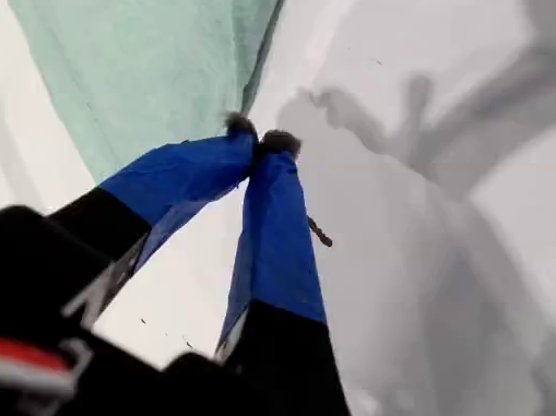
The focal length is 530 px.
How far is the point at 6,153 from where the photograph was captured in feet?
1.18

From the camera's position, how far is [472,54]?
146 mm

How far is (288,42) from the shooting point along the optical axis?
7.30 inches

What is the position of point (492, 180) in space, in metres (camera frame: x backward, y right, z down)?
(-0.149, 0.058, -0.007)

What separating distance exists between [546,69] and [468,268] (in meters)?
0.06

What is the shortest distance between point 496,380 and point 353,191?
69 mm

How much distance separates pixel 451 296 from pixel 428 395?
3.5 centimetres

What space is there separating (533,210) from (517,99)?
0.03 metres

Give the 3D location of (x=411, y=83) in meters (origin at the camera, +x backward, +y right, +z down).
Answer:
(-0.158, 0.039, -0.036)

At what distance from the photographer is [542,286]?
146 mm

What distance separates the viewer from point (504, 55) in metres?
0.14

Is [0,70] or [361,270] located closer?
[361,270]

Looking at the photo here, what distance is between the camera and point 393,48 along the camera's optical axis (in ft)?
0.53

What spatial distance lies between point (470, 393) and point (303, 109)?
10.4 cm

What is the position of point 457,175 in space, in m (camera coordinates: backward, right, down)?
(-0.155, 0.051, -0.009)

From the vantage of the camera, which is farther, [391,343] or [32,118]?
[32,118]

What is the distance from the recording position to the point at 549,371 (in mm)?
149

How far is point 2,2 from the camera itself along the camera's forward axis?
1.077 feet

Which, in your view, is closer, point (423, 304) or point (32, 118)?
point (423, 304)

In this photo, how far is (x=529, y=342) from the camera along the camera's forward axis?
0.15 meters

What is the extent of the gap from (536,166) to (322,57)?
7.4 cm
